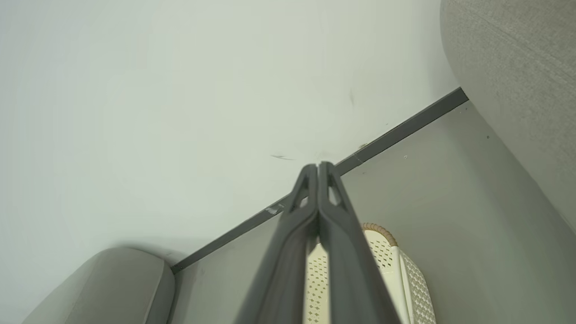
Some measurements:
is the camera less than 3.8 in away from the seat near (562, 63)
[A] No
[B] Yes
[A] No
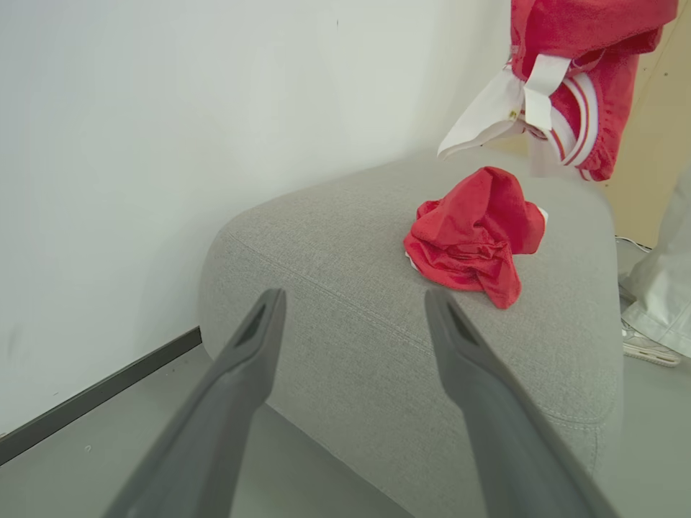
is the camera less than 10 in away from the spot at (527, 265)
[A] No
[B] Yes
[A] No
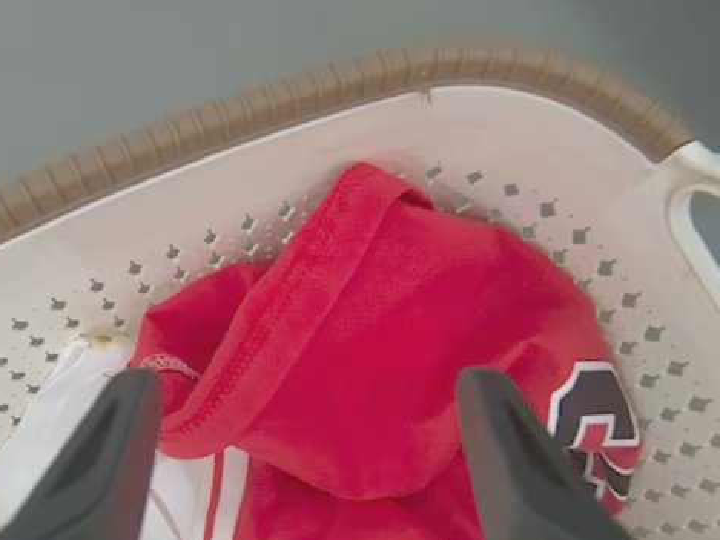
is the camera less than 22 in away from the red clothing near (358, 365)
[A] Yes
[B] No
[A] Yes
